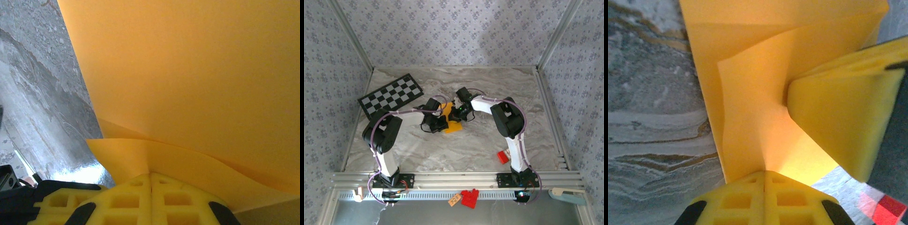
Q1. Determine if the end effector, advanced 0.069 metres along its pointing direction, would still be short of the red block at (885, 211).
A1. Yes

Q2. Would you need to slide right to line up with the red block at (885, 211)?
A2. Yes

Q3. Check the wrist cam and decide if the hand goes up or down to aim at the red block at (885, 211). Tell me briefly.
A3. Should be down.

